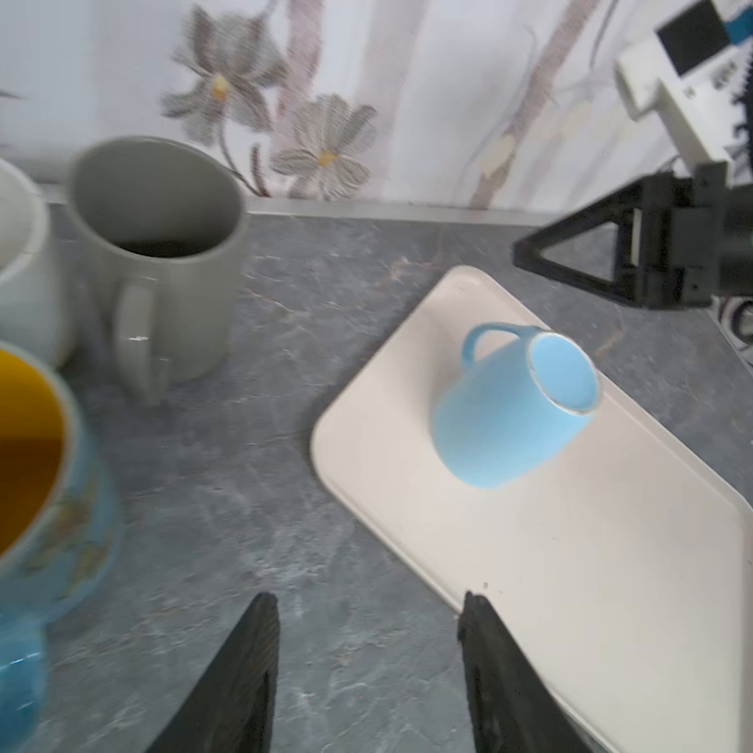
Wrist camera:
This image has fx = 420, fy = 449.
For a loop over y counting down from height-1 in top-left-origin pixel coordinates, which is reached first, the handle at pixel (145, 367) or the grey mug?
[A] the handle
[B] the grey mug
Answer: [A] the handle
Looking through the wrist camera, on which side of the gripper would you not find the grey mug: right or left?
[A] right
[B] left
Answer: [A] right
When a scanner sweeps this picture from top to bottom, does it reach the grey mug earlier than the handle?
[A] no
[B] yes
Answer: [B] yes
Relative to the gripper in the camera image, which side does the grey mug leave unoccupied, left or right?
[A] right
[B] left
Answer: [A] right
